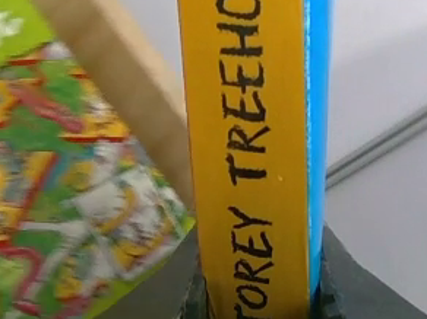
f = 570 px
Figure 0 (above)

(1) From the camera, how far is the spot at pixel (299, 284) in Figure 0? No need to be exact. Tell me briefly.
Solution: 91 mm.
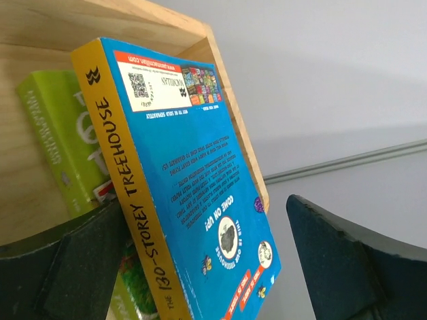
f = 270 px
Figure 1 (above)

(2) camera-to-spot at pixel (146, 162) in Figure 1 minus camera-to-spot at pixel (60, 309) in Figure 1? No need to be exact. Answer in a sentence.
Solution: The spot at pixel (146, 162) in Figure 1 is 46 mm farther back.
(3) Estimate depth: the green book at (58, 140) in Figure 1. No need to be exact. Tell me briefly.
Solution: It's 133 mm away.
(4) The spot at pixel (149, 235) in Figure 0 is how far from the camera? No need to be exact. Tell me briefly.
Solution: Approximately 232 mm.
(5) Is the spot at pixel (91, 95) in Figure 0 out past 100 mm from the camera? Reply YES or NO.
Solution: YES.
